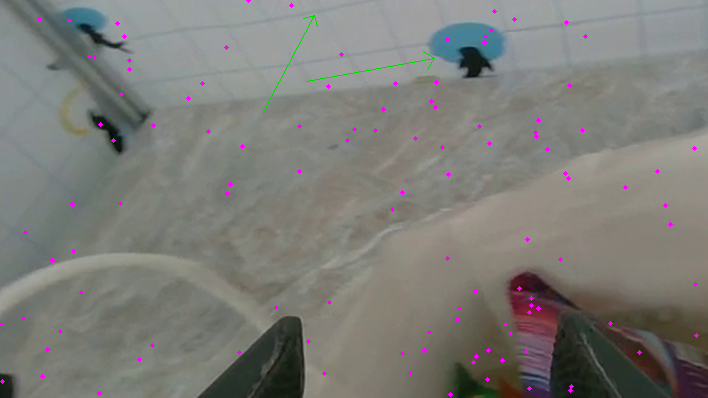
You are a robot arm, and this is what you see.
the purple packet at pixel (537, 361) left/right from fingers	right: 4.4cm
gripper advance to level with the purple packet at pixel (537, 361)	9.8cm
